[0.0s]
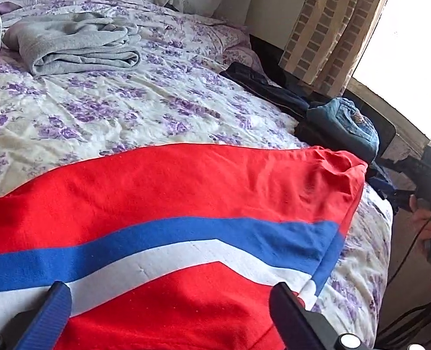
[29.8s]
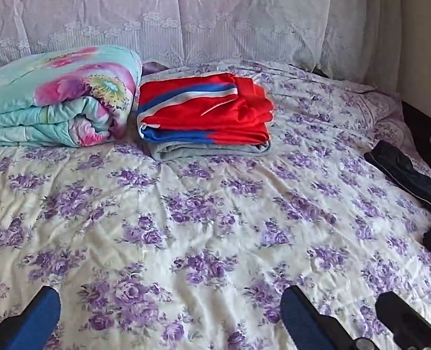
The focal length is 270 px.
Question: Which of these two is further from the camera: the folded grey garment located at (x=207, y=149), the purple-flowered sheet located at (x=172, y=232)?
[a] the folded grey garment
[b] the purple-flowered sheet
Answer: a

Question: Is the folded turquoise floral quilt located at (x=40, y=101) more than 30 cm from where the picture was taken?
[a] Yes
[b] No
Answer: a

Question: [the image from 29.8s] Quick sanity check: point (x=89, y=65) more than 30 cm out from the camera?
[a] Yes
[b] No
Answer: a

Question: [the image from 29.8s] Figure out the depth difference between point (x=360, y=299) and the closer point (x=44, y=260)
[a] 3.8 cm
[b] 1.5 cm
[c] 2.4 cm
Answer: a

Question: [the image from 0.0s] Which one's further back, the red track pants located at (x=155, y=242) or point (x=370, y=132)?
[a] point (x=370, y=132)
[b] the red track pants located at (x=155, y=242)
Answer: a

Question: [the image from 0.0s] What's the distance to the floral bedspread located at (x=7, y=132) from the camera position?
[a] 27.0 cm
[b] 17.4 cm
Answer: b

